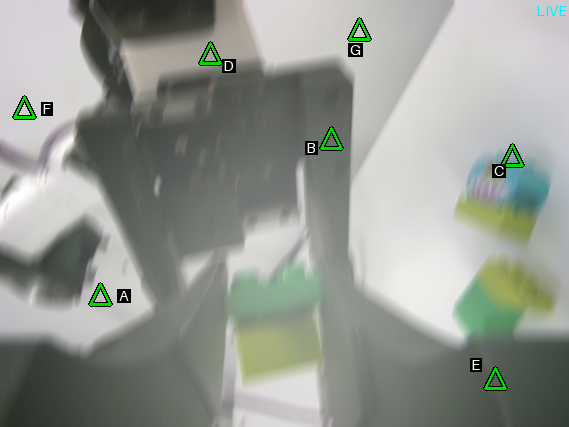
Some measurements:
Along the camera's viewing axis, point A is 47.1 cm out.
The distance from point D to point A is 38.5 cm.
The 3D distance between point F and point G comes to 57.3 cm.
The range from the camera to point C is 37.5 cm.
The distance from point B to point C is 27.7 cm.
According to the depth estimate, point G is 65.5 cm from the camera.
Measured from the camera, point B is 17.6 cm away.
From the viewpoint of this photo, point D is 17.4 cm away.
